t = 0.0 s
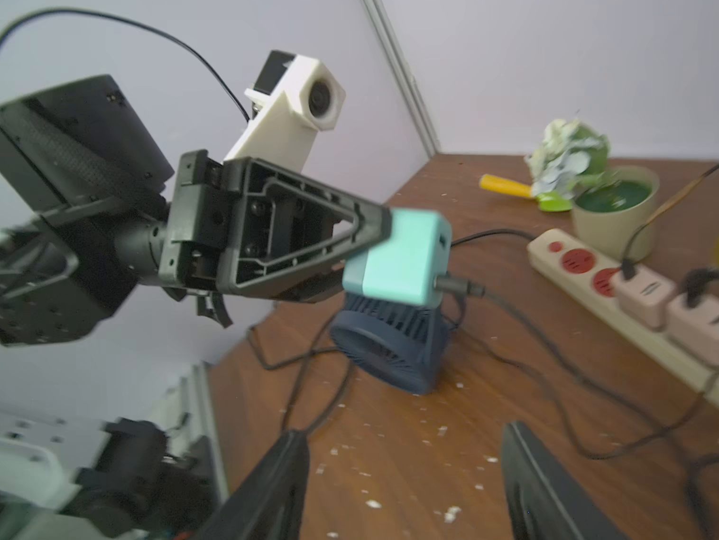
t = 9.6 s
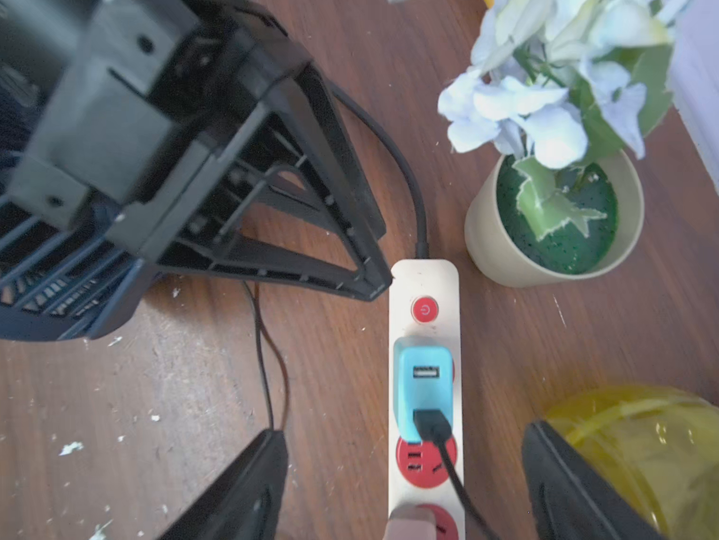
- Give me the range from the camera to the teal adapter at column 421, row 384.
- approx. 171 millimeters
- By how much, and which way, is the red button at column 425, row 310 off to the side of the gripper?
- 22 millimeters to the right
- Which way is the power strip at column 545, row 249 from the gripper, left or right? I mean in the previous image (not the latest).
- right
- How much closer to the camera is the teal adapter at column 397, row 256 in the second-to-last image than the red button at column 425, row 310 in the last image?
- 51 millimeters
